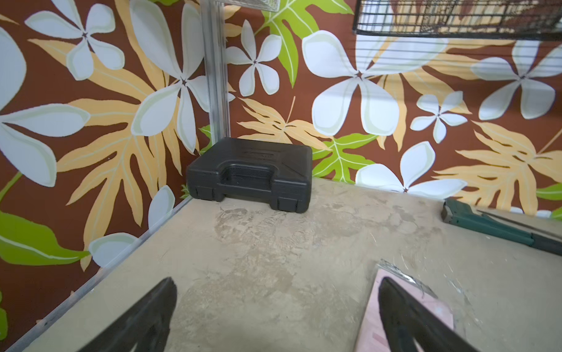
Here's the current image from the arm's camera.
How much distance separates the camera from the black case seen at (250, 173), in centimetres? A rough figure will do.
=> 38 centimetres
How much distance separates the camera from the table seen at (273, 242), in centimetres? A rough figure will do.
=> 32 centimetres
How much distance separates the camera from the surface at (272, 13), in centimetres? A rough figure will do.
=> 42 centimetres
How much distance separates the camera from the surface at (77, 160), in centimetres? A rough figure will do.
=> 25 centimetres
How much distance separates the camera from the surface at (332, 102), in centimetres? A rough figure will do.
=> 47 centimetres
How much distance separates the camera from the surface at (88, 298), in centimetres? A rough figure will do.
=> 23 centimetres
